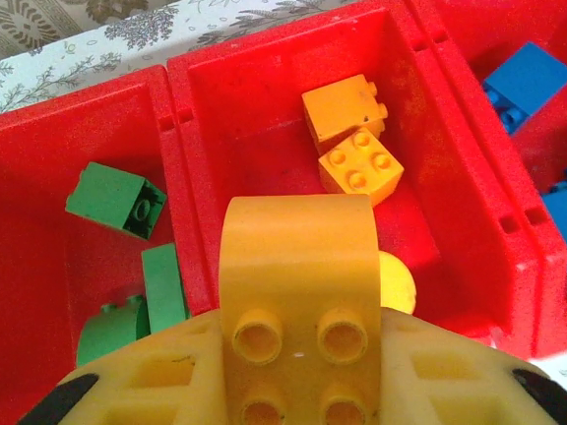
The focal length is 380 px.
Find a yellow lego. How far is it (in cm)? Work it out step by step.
Location: (358, 166)
Edges: (335, 146), (383, 198)
Apparent size = sqrt((383 - 335)**2 + (198 - 146)**2) = 71 px
Actual size ~ 4.0 cm
Distance from the camera = focal length * actual size / apparent size = 380 * 4.0 / 71 = 21.4 cm
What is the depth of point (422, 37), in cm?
17.6
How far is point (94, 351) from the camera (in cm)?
19.1
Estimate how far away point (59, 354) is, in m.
0.211
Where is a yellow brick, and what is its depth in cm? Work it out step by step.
Location: (299, 258)
Edges: (220, 309), (380, 309)
Apparent size = 380 - 220 = 160 px
Actual size ~ 3.0 cm
Distance from the camera = focal length * actual size / apparent size = 380 * 3.0 / 160 = 7.1 cm
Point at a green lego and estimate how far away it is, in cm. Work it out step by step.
Location: (113, 198)
Edges: (107, 226), (125, 173)
Apparent size = sqrt((125 - 107)**2 + (226 - 173)**2) = 56 px
Actual size ~ 3.1 cm
Distance from the camera = focal length * actual size / apparent size = 380 * 3.1 / 56 = 21.0 cm
